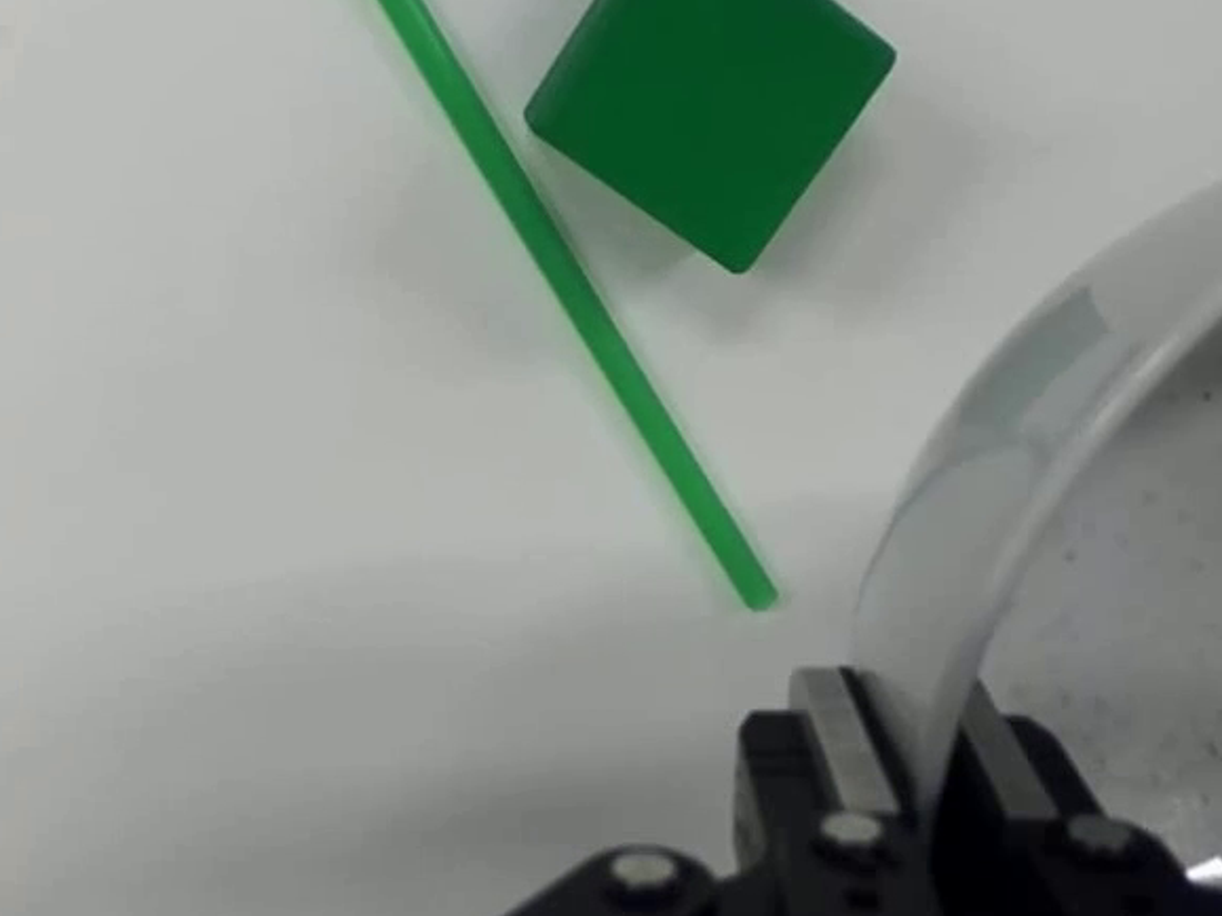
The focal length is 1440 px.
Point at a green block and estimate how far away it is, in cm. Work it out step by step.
Pixel: (720, 68)
Edge pixels: (595, 0), (826, 162)
Apparent size = sqrt((826 - 595)^2 + (162 - 0)^2) = 282 px
Real size: about 5.2 cm
Distance from the camera = focal length * real size / apparent size = 1440 * 5.2 / 282 = 26.6 cm
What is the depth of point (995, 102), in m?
0.319
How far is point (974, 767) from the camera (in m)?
0.144
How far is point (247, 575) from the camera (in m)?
0.344
